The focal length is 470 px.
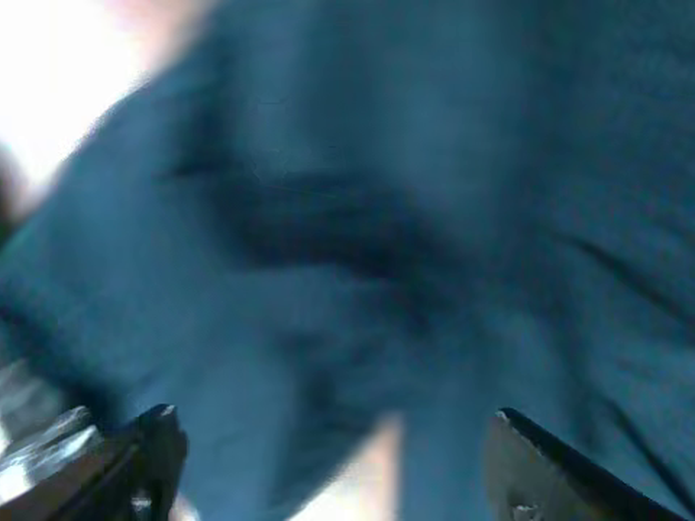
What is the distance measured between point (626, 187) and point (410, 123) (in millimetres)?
119

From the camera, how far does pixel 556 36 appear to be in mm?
244

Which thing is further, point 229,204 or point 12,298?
point 12,298

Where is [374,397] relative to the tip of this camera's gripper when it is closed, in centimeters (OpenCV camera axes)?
(2.0, 4.9, 19.1)

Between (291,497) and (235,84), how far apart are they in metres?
0.254

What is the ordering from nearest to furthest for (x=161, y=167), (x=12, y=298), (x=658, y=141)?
(x=658, y=141)
(x=161, y=167)
(x=12, y=298)

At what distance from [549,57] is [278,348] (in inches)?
8.60

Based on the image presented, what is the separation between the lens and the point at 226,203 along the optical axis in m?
0.273

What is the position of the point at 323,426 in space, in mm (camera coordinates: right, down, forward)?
(-15, 101, 287)

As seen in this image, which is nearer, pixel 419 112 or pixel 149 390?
pixel 419 112

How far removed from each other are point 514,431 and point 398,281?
7.66 inches

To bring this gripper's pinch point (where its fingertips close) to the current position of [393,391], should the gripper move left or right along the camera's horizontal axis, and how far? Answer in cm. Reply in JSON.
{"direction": "right", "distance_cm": 3.1}

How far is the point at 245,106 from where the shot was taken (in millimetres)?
275

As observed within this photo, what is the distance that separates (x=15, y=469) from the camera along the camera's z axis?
30.2cm

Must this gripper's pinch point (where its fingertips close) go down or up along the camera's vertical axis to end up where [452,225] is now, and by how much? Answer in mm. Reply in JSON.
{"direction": "up", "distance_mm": 55}

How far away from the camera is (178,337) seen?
28.8 centimetres

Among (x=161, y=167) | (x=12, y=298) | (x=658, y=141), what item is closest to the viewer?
(x=658, y=141)

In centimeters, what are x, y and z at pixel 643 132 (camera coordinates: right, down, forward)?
(15.1, -6.6, 24.3)

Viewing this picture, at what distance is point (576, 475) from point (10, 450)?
1.183 feet

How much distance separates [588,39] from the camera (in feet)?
0.785

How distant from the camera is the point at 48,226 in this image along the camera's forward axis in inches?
11.21

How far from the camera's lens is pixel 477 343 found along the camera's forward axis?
0.276m

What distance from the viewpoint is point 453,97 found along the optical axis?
0.861 feet

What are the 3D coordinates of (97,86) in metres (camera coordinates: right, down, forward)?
(-0.169, -0.118, 0.309)

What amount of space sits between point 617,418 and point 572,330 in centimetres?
5.3

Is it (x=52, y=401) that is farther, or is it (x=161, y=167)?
(x=52, y=401)

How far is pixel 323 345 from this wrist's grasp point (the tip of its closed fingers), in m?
0.185
